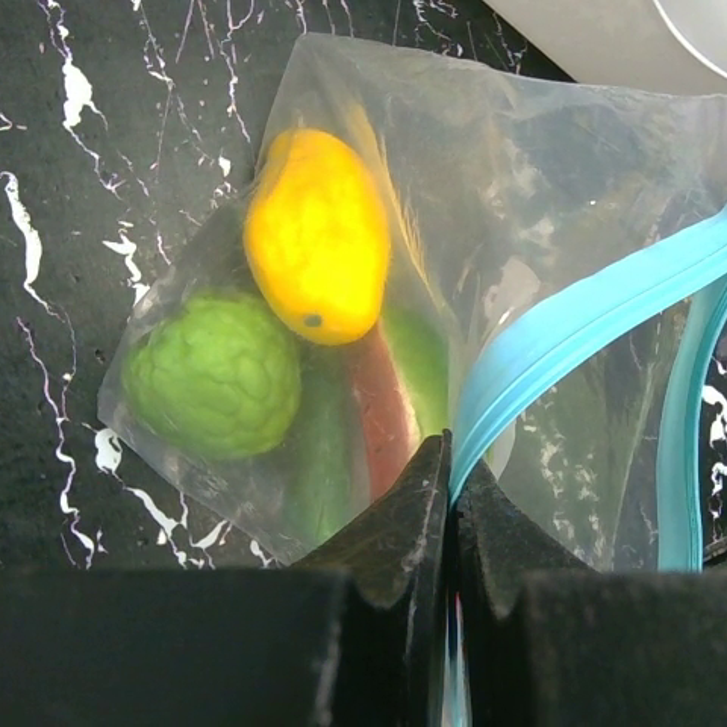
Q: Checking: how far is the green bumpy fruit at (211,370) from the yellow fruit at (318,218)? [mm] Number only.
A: 79
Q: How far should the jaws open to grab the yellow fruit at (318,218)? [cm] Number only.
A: 5.9
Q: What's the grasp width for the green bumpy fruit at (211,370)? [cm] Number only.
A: 7.5
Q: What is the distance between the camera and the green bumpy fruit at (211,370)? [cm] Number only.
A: 27.7
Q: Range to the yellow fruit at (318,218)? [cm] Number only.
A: 26.4
